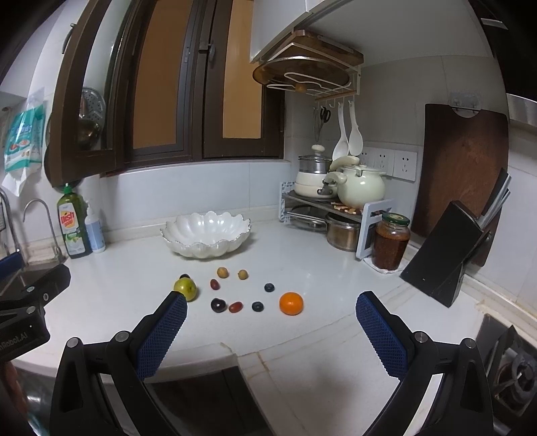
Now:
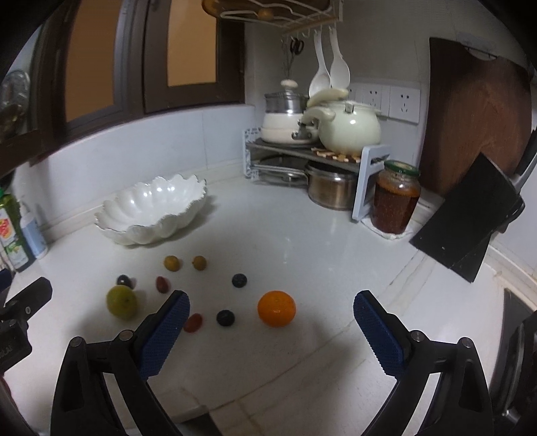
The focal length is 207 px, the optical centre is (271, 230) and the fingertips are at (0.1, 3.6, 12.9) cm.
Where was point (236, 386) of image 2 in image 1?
[258, 344]
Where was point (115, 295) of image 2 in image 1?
[182, 284]
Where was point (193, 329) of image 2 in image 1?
[235, 310]
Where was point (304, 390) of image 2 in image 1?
[302, 351]
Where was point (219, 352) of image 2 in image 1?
[251, 324]
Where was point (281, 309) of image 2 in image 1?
[293, 302]
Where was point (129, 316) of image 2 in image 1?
[190, 299]
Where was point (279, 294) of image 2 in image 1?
[293, 294]
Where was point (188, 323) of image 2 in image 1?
[232, 306]
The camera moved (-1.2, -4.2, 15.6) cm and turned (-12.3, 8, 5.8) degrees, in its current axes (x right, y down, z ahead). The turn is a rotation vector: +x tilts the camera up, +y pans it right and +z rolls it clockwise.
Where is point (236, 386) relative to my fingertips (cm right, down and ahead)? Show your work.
Same point in image 1: (258, 344)
Lens distortion: too large to triangulate
Estimated depth: about 16.6 cm
Right of the camera: about -3.6 cm
Down from the camera: about 16.0 cm
From the fingertips = (right, down, depth) - fingertips = (-3.6, 16.0, 16.6) - (0.1, 3.6, 12.9) = (-3.7, 12.4, 3.7) cm
If I closed now, would that point be between the fingertips? no
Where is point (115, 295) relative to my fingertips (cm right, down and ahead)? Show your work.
Same point in image 1: (182, 284)
Lens distortion: too large to triangulate
Estimated depth: about 20.4 cm
Right of the camera: about -20.5 cm
Down from the camera: about 8.6 cm
From the fingertips = (right, down, depth) - fingertips = (-20.5, 8.6, 20.4) - (0.1, 3.6, 12.9) = (-20.6, 5.0, 7.5) cm
If I closed now, would that point be between the fingertips? no
